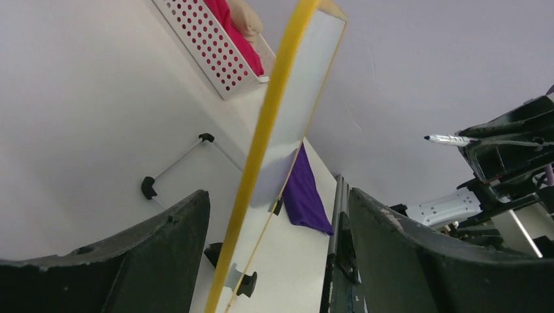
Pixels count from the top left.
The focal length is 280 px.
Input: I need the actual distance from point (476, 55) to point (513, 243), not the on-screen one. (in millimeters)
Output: 823mm
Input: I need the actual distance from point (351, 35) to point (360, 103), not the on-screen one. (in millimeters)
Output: 189mm
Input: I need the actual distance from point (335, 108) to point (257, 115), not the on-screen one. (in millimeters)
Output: 315mm
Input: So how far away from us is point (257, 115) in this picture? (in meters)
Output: 0.623m
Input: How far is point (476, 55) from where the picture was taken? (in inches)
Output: 28.3in
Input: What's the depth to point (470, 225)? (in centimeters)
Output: 134.5cm
